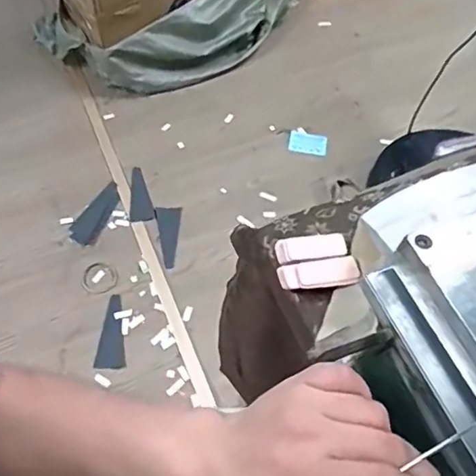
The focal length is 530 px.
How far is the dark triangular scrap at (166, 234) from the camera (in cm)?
139.5
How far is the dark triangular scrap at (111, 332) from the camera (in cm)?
127.0
